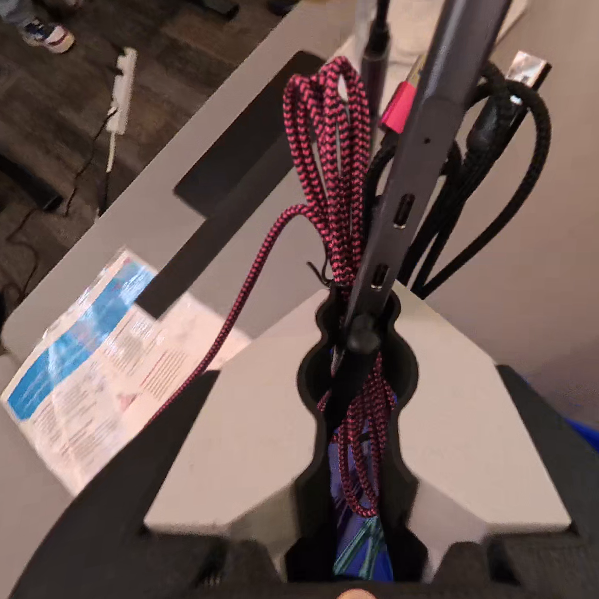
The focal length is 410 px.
Q1. the camera and the hub at column 448, row 91 more than 20 cm apart? Reply YES or NO.
A1. NO.

Q2. Which is further into the scene, the spot at column 326, row 379 or the spot at column 133, row 454?
A2. The spot at column 326, row 379.

Q3. please estimate depth for the spot at column 240, row 268
Round it.
A3. Around 48 cm.

Q4. Looking at this photo, what's the depth of the spot at column 153, row 449? Round it.
A4. Around 8 cm.

Q5. how far away is the spot at column 425, row 497 from the camera in this shot
Round it.
A5. Around 6 cm.

Q6. In this picture, how far from the camera is the spot at column 171, row 210? Round it.
A6. Around 55 cm.

